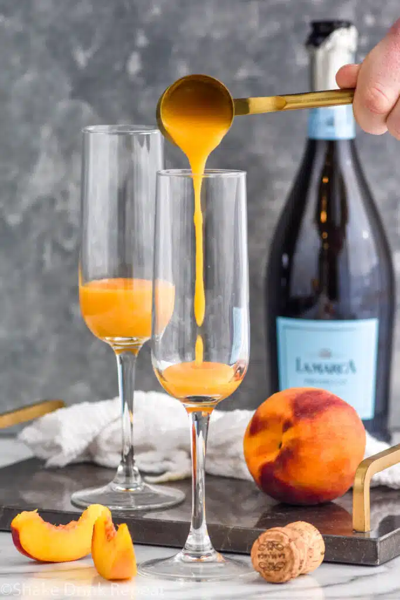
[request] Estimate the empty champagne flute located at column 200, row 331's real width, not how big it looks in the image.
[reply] Maybe 48 mm.
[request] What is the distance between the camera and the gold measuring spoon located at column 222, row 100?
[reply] Looks like 888 mm.
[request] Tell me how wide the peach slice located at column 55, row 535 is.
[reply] Best guess: 30 mm.
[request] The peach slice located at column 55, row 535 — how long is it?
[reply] Best guess, 54 mm.
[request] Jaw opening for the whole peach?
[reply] Maybe 71 mm.
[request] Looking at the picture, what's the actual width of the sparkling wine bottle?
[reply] Just about 89 mm.
